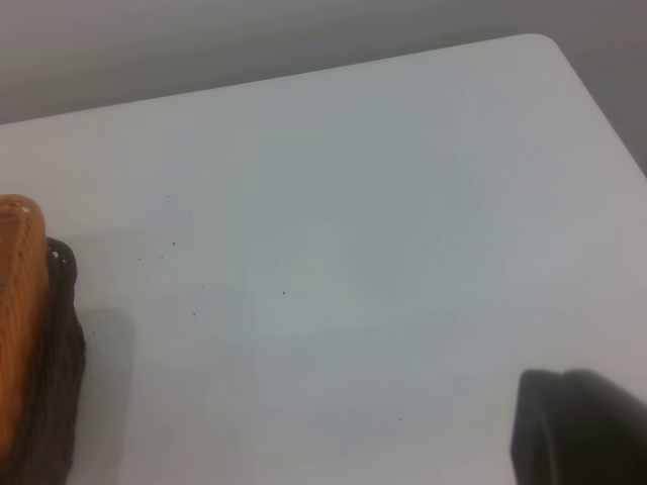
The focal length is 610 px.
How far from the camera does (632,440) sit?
0.317ft

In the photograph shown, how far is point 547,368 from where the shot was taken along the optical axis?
1.183 feet

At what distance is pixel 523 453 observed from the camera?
121mm

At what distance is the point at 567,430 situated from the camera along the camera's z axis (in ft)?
0.324

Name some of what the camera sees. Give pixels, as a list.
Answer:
- brown basket [18,304]

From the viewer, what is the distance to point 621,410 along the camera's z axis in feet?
0.346
